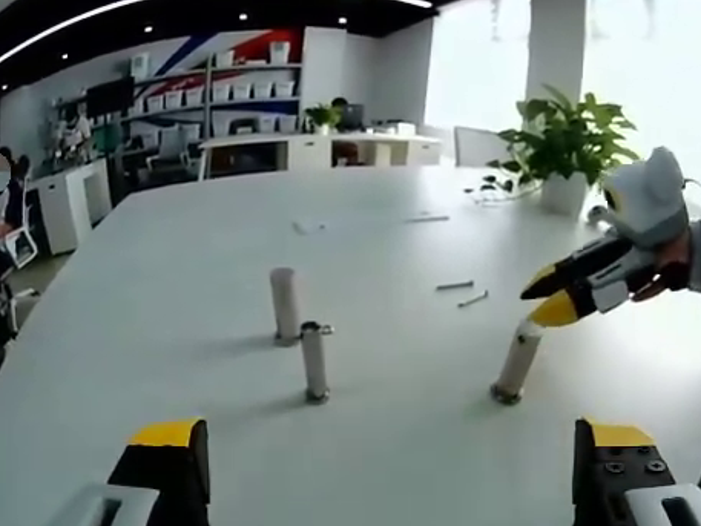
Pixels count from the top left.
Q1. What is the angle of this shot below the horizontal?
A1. 26 degrees

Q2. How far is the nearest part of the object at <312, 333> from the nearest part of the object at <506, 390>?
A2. 12.3 centimetres

